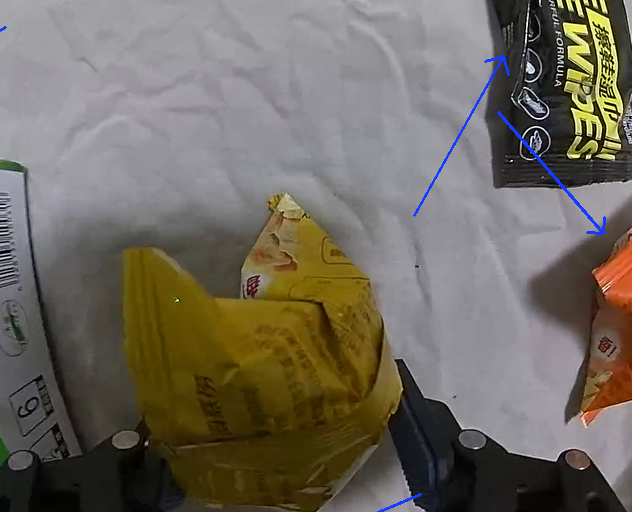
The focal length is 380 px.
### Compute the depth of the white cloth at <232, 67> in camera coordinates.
3.2 inches.

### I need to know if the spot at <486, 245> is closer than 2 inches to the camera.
No.

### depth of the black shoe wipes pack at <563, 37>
2.8 inches.

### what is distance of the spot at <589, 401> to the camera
3.9 inches.

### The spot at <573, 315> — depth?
3.7 inches.

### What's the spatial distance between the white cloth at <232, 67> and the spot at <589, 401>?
6.0 inches.

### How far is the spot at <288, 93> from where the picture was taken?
3.3 inches.

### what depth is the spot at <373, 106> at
3.4 inches.

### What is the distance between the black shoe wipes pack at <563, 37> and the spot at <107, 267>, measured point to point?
5.5 inches.

